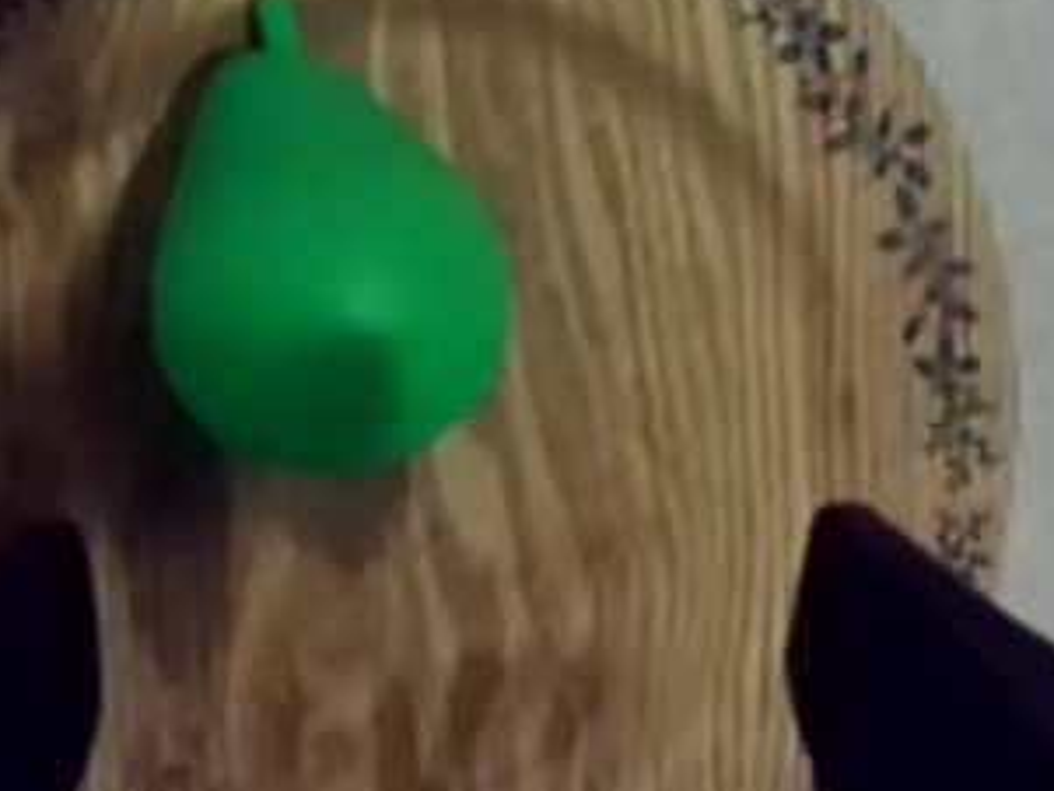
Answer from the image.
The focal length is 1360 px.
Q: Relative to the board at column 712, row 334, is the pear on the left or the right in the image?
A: Left.
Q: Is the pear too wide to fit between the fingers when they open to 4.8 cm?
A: Yes.
